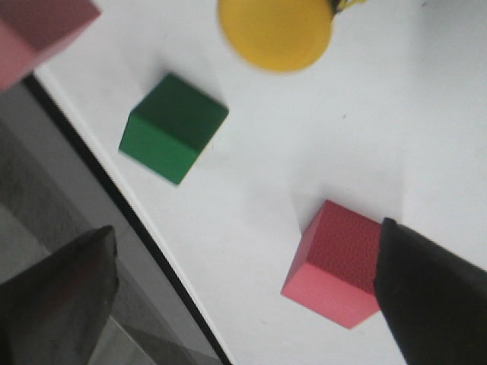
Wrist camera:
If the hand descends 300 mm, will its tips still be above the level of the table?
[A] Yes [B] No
[B]
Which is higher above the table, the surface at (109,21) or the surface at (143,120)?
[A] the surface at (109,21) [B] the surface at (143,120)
[B]
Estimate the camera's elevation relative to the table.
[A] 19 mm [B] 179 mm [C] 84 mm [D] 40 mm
[B]
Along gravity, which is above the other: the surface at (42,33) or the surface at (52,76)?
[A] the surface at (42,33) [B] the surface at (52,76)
[A]
